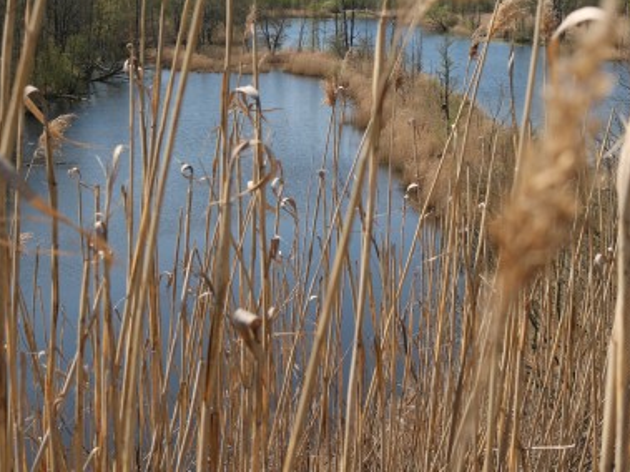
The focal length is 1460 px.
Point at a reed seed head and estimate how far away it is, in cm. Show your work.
Pixel: (554, 163)
Endpoints: (511, 293), (600, 24)
Apparent size = √((600 - 511)² + (293 - 24)²) = 283 px
Real size ≈ 23.0 cm
Distance from the camera = focal length · real size / apparent size = 1460 · 23.0 / 283 = 118.7 cm
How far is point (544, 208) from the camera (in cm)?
118.4
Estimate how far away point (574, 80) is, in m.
1.176
